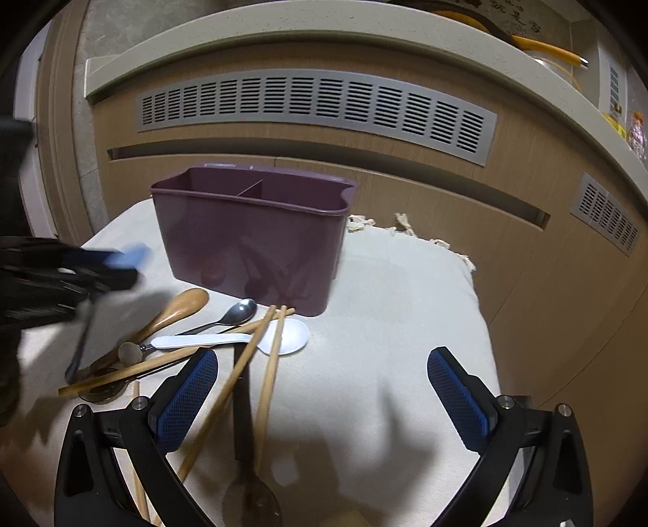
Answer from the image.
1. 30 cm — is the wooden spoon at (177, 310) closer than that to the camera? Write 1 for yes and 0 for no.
1
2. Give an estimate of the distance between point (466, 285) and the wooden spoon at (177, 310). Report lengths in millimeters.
335 mm
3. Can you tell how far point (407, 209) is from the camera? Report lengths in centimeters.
33.2 cm
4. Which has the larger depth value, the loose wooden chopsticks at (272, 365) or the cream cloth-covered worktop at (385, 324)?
The cream cloth-covered worktop
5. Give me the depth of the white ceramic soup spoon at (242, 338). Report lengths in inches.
7.5 in
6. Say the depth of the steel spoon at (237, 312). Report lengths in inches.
8.5 in
